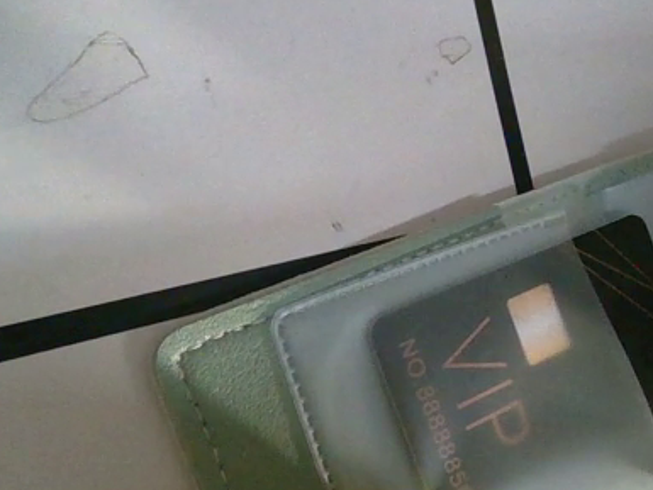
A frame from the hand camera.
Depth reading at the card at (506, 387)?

9.8 cm.

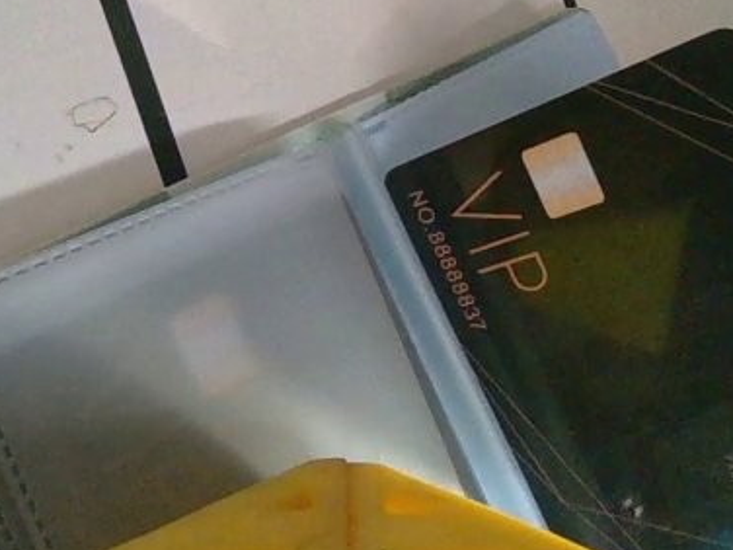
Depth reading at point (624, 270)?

10.9 cm.

